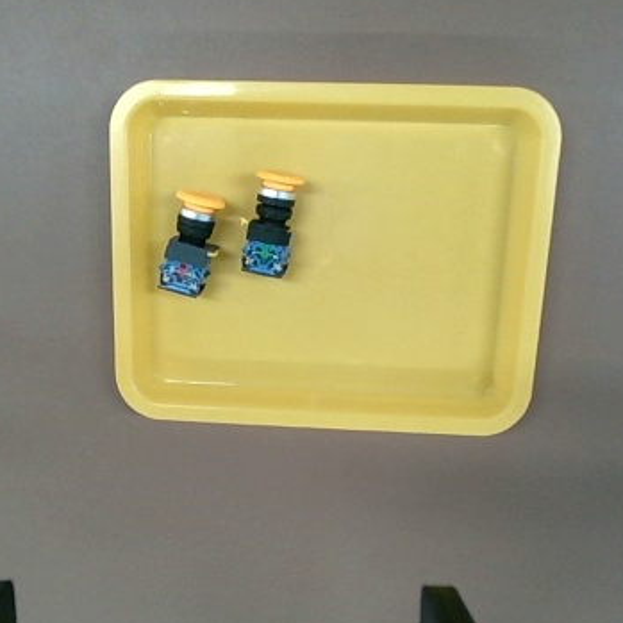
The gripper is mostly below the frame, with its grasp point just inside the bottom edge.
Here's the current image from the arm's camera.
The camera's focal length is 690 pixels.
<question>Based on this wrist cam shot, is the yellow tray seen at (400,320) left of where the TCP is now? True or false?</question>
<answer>False</answer>
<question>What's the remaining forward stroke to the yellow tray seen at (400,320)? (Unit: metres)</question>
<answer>0.408</answer>
